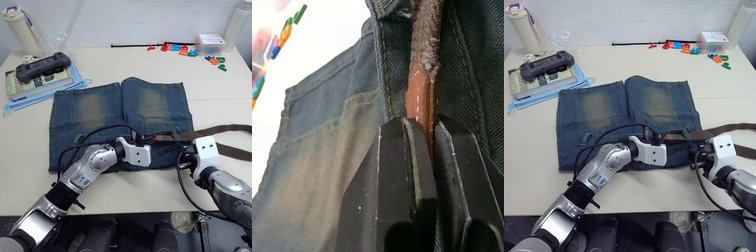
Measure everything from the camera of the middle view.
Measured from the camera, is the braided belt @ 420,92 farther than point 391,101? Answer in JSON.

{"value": false}

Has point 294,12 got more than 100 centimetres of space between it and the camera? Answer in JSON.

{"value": false}

